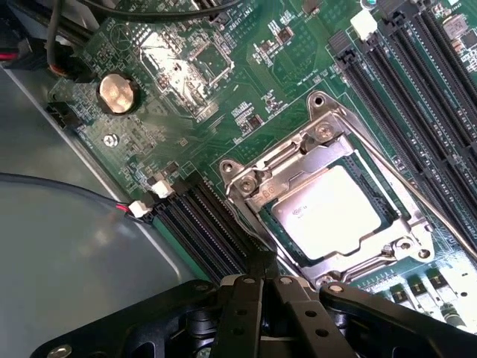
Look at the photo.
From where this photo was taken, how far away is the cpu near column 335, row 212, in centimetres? 14.5 cm.
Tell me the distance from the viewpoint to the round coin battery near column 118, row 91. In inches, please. 6.0 in.
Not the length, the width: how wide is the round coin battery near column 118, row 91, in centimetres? 2.1 cm.
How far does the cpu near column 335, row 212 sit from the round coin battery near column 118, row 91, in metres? 0.127 m.
